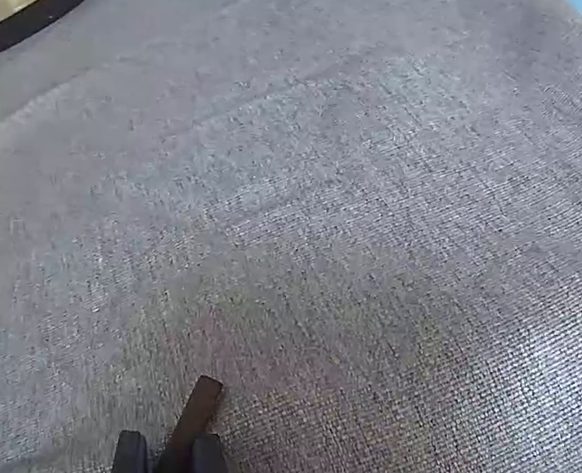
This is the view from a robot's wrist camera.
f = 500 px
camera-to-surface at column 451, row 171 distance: 6.9 in
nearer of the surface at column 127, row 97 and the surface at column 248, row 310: the surface at column 248, row 310
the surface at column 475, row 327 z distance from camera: 5.4 in
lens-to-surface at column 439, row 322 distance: 5.5 in
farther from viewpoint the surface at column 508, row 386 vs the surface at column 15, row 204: the surface at column 15, row 204
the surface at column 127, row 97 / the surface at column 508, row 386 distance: 8.9 in
